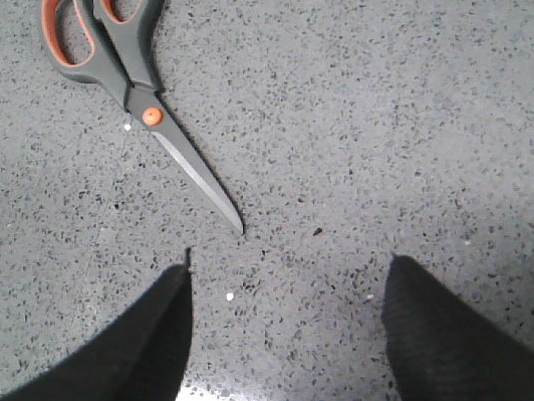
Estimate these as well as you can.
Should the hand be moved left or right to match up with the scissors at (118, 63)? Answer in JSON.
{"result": "left"}
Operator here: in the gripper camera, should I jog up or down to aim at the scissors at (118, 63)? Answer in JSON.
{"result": "up"}
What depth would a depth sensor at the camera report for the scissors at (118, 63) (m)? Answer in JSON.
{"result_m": 0.277}
